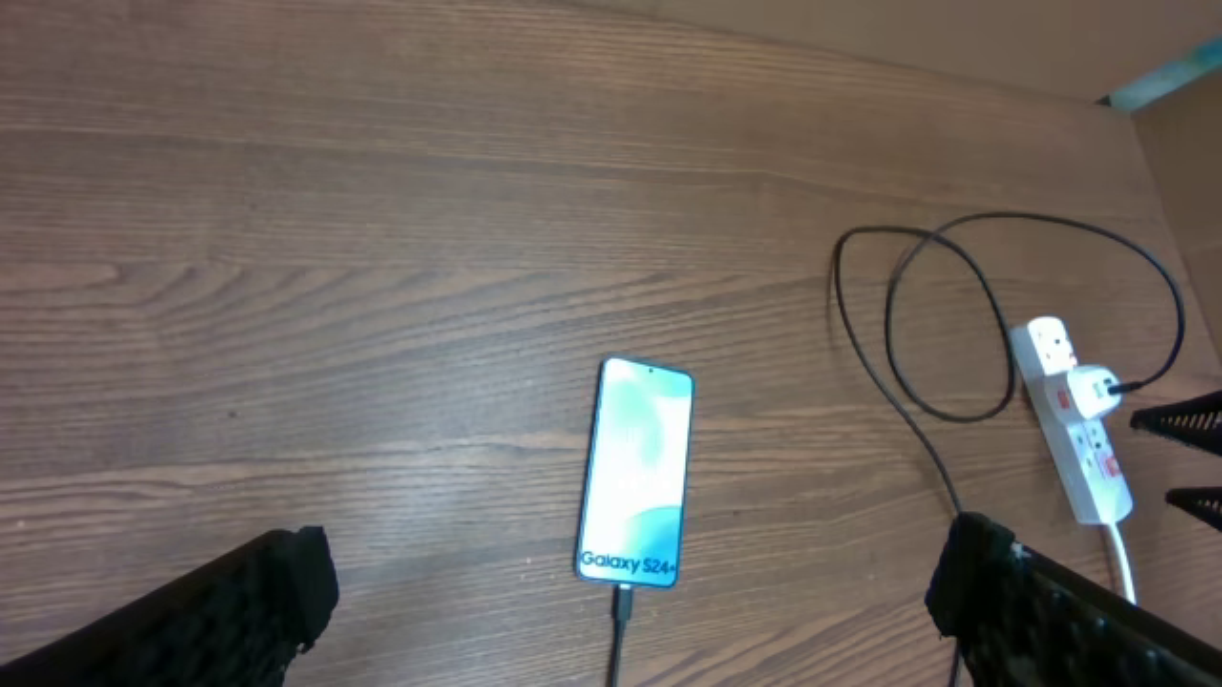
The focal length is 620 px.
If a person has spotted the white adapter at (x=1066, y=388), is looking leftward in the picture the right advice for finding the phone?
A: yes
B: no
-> A
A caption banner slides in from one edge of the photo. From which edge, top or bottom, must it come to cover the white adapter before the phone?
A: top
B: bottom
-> A
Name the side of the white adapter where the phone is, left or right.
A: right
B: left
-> B
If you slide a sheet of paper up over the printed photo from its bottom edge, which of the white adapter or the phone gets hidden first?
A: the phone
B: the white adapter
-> A
